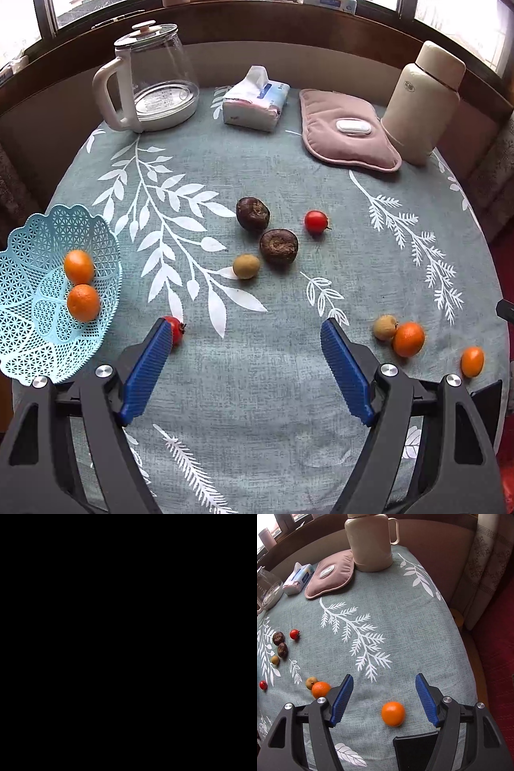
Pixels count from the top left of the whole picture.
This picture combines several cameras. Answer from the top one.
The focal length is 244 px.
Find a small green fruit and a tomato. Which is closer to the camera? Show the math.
Small green fruit: pixel (246, 266), depth ≈ 24.6 cm
Tomato: pixel (178, 329), depth ≈ 21.9 cm
Depths: 21.9 < 24.6
Closer: tomato
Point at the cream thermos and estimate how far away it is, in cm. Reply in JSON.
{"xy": [425, 103], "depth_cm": 25.7}
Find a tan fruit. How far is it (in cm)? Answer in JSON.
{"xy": [386, 326], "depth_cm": 21.6}
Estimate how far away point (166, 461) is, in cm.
17.2
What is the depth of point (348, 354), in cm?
8.6
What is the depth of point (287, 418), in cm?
19.4
